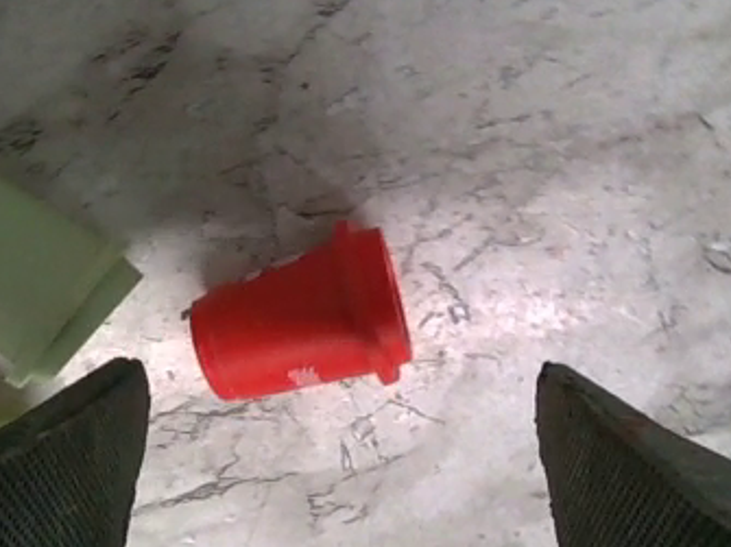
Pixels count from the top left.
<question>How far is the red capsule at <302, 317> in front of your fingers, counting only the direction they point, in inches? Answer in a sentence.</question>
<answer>The red capsule at <302, 317> lies ahead of the gripper tips, along the gripper axis, by 0.9 inches.</answer>
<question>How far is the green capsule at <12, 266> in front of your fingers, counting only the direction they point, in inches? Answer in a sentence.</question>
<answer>The green capsule at <12, 266> lies ahead of the gripper tips, along the gripper axis, by 0.9 inches.</answer>
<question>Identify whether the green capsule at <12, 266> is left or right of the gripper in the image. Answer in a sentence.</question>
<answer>With respect to the fingers, the green capsule at <12, 266> is located on the left.</answer>
